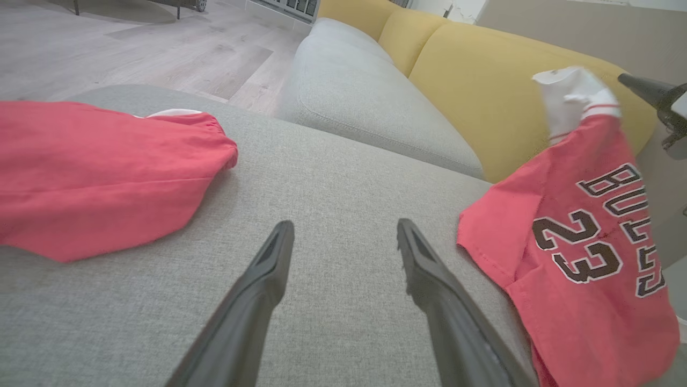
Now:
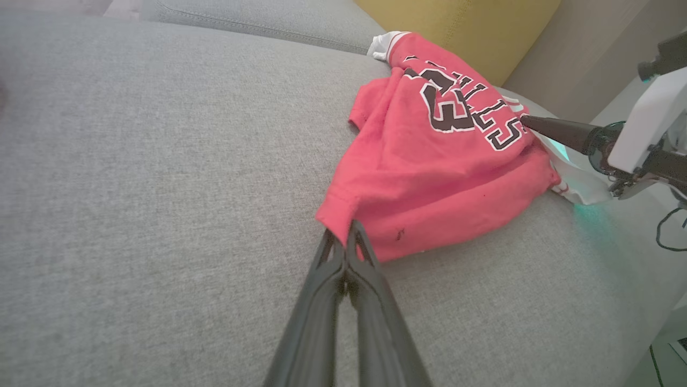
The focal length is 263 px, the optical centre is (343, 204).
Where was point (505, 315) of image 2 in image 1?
out of view
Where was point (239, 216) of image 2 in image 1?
[372, 306]
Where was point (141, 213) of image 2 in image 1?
[315, 288]
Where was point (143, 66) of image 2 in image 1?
[310, 173]
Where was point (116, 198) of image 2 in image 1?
[302, 274]
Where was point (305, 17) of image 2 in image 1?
[404, 129]
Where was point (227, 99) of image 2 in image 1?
[362, 208]
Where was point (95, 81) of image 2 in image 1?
[285, 181]
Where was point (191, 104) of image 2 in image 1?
[341, 209]
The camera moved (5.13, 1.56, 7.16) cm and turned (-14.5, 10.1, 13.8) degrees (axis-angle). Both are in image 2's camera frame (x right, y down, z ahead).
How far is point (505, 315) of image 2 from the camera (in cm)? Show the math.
Same point in image 1: out of view, so can't triangulate
Estimated depth ≈ 16.1 cm
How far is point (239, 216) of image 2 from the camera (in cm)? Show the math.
Same point in image 1: (372, 306)
Lens distortion: small
Corrected for the turn = (372, 306) rotated by (14.5, -10.1, -13.8) degrees = (340, 231)
Disparity in x = 340 - 239 = 101 px
Pixels from centre = 340 - 343 = -3 px
Depth = (focal length * move right - pixels from centre * move ahead) / disparity = (263 * 5.13 - (-3) * 7.16) / 101 = (1349.19 - (-21.48)) / 101 = 1370.67 / 101 = 13.6 cm
